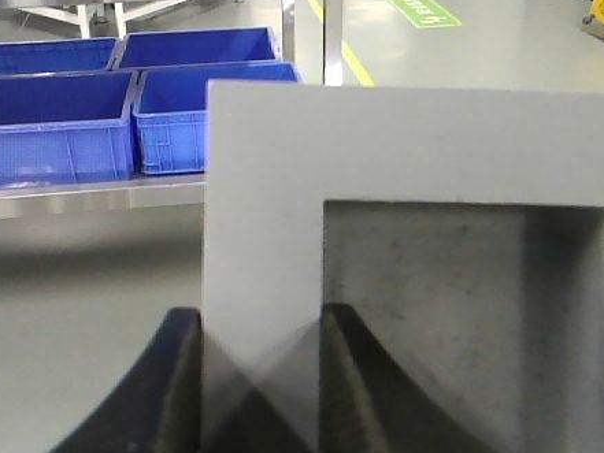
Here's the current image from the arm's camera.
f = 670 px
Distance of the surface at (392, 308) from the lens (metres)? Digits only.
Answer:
0.137
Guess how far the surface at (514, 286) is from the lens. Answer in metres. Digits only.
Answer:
0.138
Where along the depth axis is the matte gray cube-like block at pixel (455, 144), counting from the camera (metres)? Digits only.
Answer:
0.123
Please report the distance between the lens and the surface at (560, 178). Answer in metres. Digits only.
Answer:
0.124
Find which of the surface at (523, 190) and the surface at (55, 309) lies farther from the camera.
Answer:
surface at (55, 309)
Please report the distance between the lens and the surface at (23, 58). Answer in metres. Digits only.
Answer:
1.948
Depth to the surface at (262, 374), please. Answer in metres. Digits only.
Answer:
0.112
